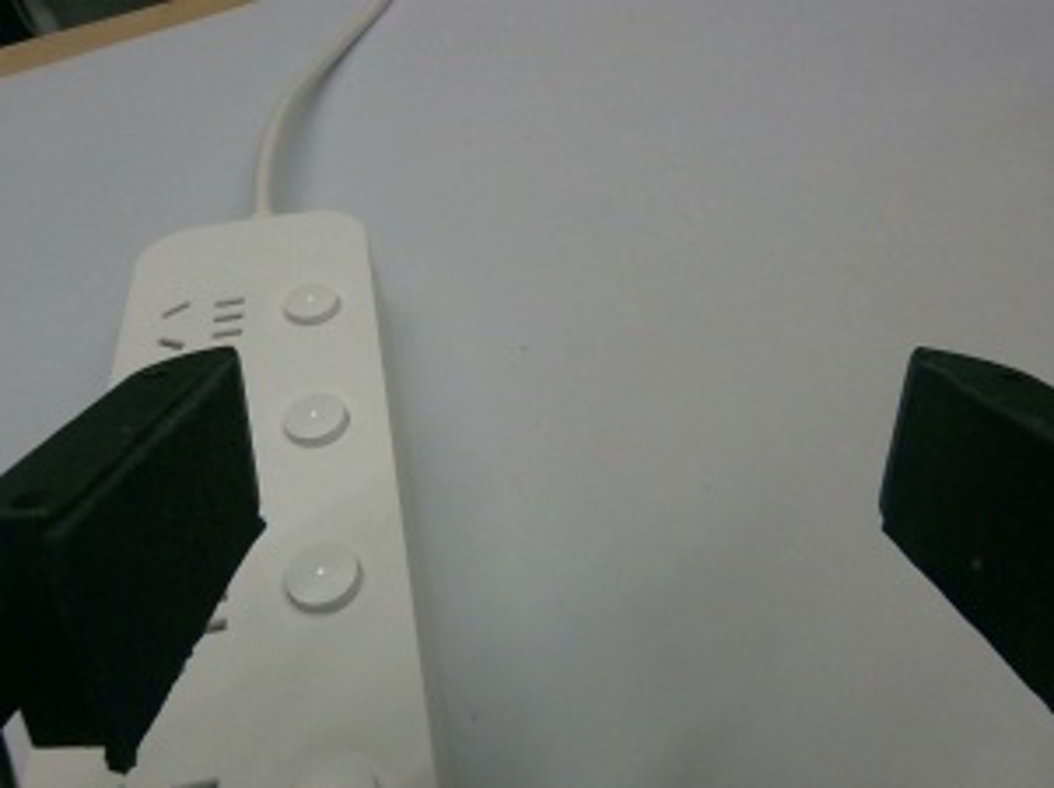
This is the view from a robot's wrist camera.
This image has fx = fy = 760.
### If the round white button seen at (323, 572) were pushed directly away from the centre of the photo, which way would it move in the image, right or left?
Left

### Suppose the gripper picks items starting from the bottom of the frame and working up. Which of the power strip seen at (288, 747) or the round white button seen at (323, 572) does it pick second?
The round white button

